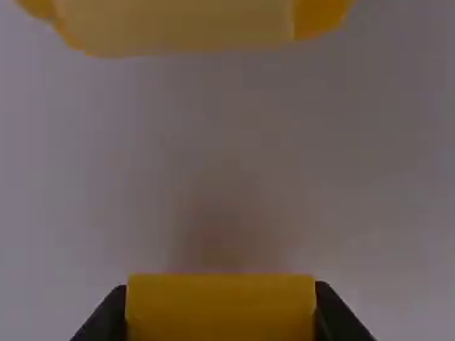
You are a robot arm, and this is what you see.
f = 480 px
From the end effector fingertips to the yellow block at (215, 339) it is 16 millimeters.
